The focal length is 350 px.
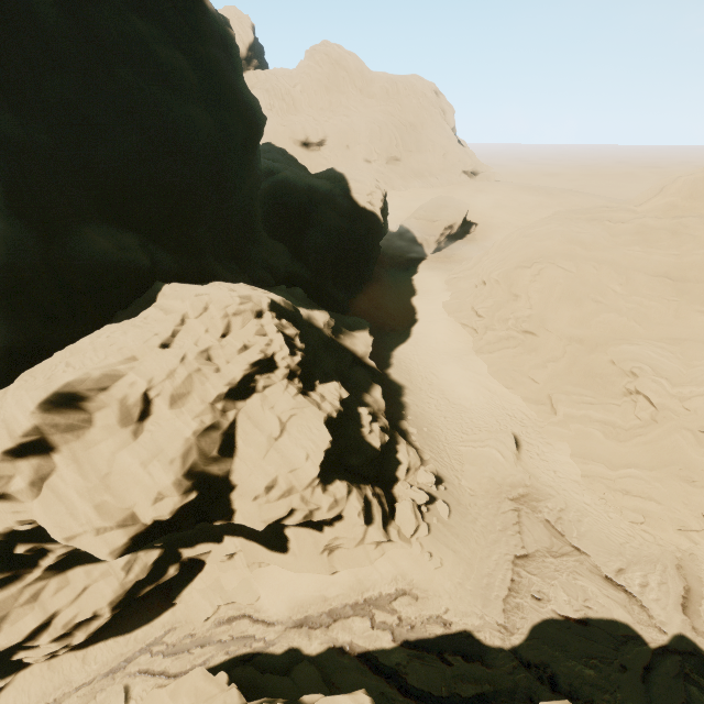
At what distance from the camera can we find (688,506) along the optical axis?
17.8m

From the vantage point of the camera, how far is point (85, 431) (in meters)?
10.8

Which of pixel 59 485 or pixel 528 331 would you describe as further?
pixel 528 331

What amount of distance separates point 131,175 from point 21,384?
15869 millimetres

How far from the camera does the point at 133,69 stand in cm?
2161

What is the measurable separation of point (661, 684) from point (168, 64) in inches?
1565

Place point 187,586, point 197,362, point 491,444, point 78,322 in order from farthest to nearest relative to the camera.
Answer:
1. point 491,444
2. point 78,322
3. point 187,586
4. point 197,362

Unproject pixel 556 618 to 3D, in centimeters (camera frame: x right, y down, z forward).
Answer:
(871, 1139, 1503)

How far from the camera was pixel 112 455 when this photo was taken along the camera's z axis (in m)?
10.8

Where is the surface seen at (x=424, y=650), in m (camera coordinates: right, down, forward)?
(2.90, 12.02, 14.17)

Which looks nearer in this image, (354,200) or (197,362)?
(197,362)

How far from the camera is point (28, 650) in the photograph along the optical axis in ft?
44.2

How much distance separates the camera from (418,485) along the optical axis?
1961cm

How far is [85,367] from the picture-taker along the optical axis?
12.1 meters

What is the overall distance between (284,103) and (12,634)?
281 ft

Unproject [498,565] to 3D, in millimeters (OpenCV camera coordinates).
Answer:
(7034, 10247, 16859)

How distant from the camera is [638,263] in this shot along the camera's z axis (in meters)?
23.1

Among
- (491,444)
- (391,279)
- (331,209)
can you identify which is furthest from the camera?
(391,279)

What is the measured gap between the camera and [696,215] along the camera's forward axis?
22.8 meters

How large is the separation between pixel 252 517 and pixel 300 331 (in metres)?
9.70

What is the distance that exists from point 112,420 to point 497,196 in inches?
2601

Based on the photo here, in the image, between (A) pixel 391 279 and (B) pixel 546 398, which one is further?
(A) pixel 391 279

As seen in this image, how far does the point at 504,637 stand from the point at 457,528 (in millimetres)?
4489
